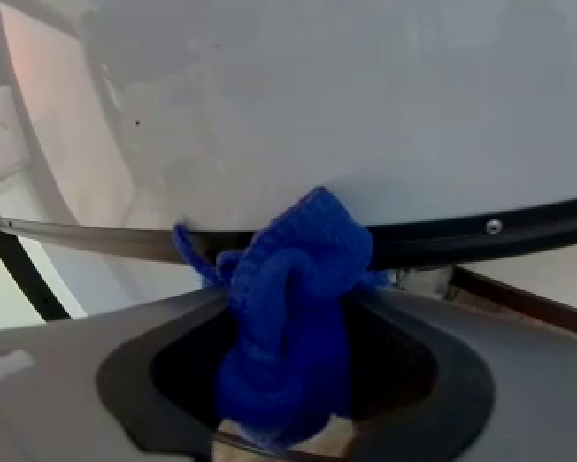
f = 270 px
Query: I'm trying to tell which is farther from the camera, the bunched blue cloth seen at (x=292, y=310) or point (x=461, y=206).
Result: The bunched blue cloth seen at (x=292, y=310).
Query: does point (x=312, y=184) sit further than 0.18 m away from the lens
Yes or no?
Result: No.
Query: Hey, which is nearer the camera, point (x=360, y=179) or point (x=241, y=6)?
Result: Point (x=241, y=6).
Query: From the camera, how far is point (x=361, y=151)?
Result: About 0.075 m.
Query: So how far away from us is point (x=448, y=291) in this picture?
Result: About 0.947 m.
